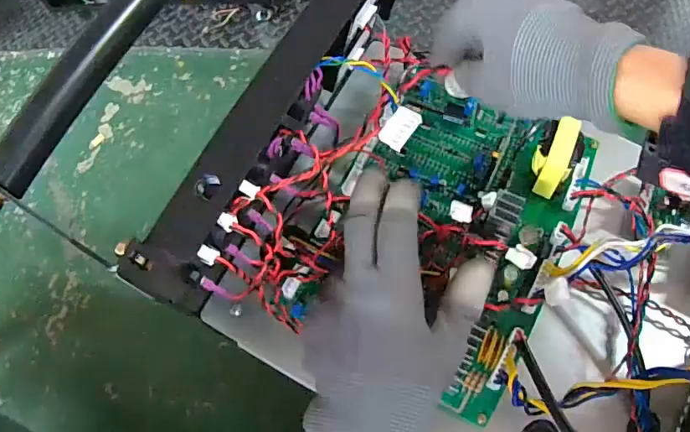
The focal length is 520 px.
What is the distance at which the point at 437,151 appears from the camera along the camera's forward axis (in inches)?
15.77

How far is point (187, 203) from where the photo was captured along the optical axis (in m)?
0.215

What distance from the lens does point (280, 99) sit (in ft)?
0.754

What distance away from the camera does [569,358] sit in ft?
1.130

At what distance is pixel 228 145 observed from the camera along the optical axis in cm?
22.4

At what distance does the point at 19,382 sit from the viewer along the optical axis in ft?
2.585
